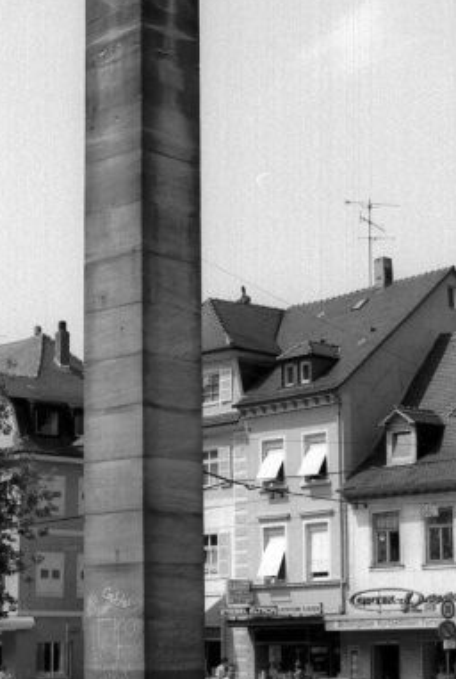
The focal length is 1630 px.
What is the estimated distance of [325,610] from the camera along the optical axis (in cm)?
5394

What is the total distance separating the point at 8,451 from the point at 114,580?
12.4 meters

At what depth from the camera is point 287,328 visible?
63.1m

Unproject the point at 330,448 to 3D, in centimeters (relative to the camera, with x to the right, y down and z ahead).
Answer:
(346, 367, 5489)

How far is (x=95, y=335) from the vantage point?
75.7 ft

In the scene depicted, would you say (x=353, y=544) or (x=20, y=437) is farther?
(x=20, y=437)

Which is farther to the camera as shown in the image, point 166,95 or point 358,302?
point 358,302

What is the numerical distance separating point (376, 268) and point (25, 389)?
16.0 metres

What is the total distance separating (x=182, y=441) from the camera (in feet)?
74.7

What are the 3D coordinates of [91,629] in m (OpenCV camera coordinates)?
(-1.89, 4.02, 22.49)

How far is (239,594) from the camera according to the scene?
5654cm

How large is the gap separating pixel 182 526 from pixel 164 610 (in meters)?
1.20

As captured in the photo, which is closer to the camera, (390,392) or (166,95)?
(166,95)

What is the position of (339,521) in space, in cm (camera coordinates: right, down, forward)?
(372, 607, 5432)

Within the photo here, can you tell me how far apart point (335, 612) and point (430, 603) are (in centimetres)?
417

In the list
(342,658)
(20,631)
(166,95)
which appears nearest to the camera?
(166,95)

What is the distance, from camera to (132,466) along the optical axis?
73.1ft

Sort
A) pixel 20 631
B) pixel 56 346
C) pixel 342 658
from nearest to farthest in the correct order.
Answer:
pixel 342 658, pixel 20 631, pixel 56 346

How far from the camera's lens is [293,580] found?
5538cm

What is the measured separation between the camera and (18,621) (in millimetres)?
63061

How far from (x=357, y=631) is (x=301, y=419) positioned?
7.82 meters

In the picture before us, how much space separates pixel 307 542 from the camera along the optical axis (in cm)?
5537

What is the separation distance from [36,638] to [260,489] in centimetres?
1254
